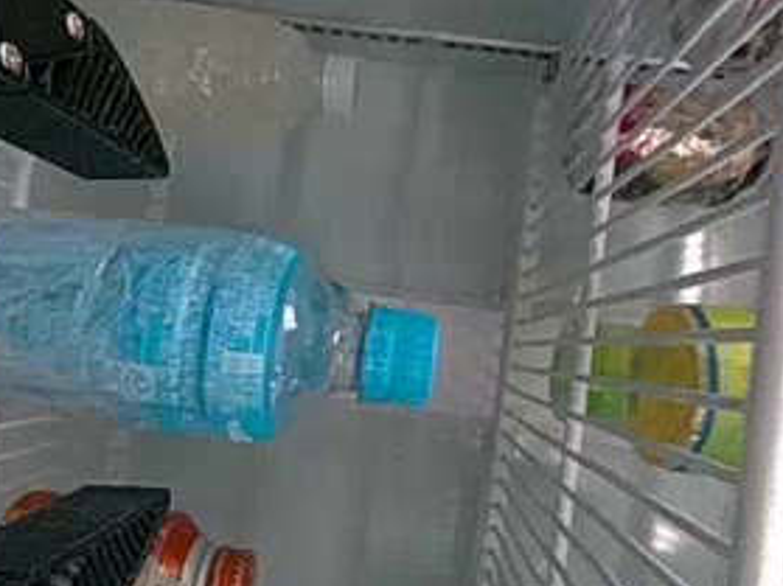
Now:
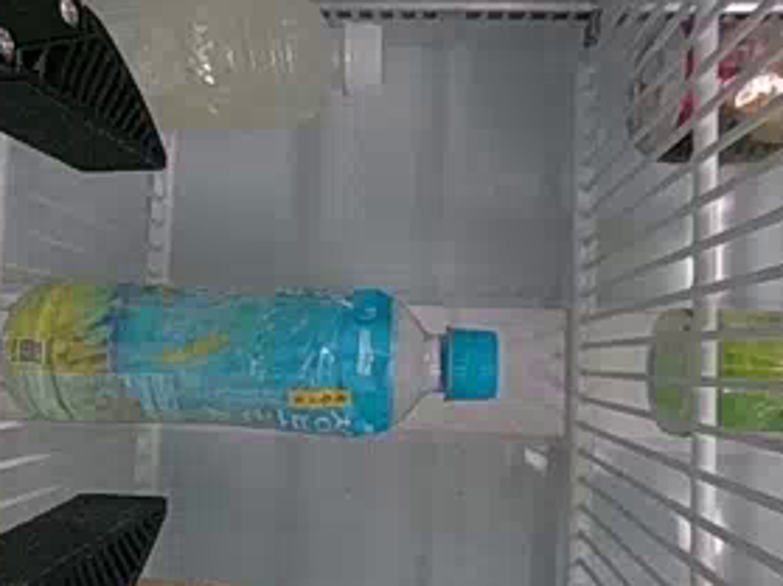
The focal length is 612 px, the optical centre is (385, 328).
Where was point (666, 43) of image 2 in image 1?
[595, 94]
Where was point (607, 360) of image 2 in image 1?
[530, 357]
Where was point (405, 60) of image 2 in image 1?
[388, 77]
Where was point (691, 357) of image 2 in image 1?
[575, 358]
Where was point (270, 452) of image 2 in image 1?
hidden
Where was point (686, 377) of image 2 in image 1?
[570, 373]
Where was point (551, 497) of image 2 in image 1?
[478, 472]
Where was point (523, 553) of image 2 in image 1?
[450, 519]
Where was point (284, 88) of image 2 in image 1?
[269, 105]
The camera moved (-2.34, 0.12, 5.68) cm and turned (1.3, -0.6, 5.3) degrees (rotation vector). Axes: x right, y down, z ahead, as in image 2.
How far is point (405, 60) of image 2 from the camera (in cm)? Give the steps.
Same point in image 1: (388, 77)
Lens distortion: small
Corrected for the turn = (388, 77) rotated by (-1.3, 0.6, -5.3) degrees = (372, 94)
Shift in y = 94 - 60 = 34 px
Pixels from centre = 94 - 328 = -234 px
Depth = (focal length × move down - pixels from centre × move ahead) / shift = (612 × 0.12 - (-234) × 5.68) / 34 = (73.44 - (-1329.12)) / 34 = 1402.56 / 34 = 41.3 cm
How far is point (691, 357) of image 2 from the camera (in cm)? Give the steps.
Same point in image 1: (575, 358)
Lens distortion: small
Corrected for the turn = (575, 358) rotated by (-1.3, 0.6, -5.3) degrees = (585, 354)
Shift in x = 585 - 691 = -106 px
Pixels from centre = 585 - 385 = 200 px
Depth = (focal length × move right - pixels from centre × move ahead) / shift = (612 × (-2.34) - 200 × 5.68) / (-106) = (-1432.08 - 1136) / (-106) = -2568.08 / (-106) = 24.2 cm
